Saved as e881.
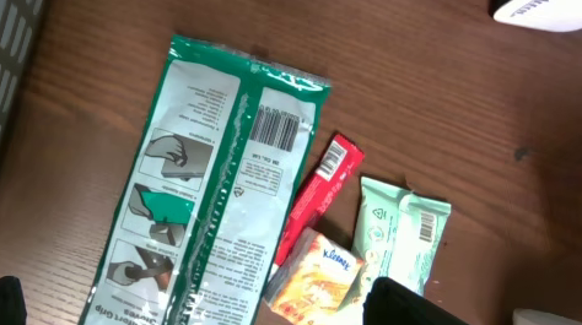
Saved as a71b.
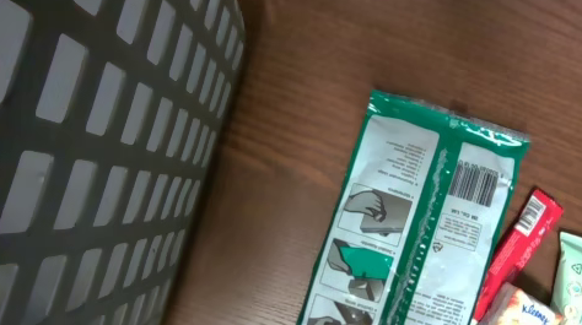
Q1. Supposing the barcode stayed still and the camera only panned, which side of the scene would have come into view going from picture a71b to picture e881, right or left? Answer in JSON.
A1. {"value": "right"}

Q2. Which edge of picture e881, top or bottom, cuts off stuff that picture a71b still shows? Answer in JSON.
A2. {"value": "top"}

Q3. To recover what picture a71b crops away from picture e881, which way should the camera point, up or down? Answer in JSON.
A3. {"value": "down"}

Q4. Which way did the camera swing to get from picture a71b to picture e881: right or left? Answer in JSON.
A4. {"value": "right"}

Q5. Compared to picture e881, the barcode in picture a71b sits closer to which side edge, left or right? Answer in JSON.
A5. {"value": "right"}

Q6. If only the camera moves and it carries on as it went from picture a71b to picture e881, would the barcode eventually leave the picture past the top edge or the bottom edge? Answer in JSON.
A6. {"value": "the top edge"}

